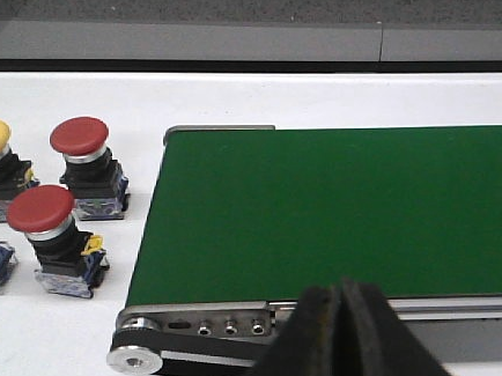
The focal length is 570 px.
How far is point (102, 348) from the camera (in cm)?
36.0
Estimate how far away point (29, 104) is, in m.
0.54
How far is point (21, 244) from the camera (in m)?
0.42
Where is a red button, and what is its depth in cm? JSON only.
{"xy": [79, 135], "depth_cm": 39.2}
